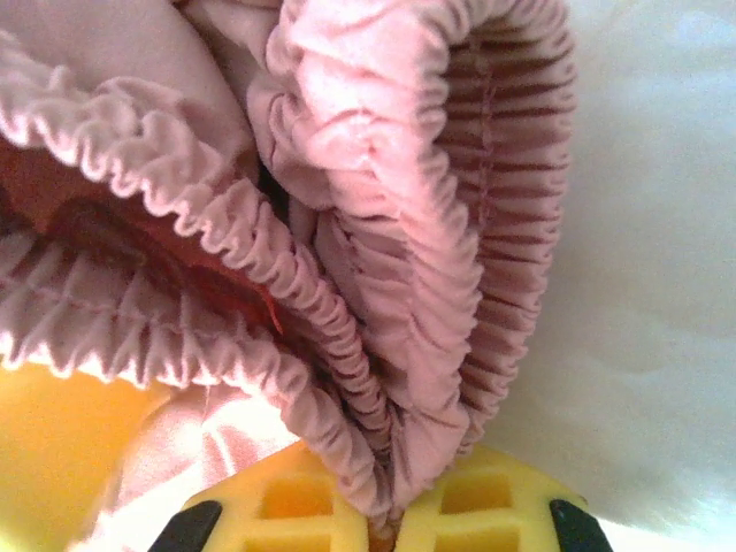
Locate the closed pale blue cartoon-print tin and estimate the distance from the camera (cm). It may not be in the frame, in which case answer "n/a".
n/a
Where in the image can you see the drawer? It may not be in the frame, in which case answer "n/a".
n/a
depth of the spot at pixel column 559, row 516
5.9 centimetres.
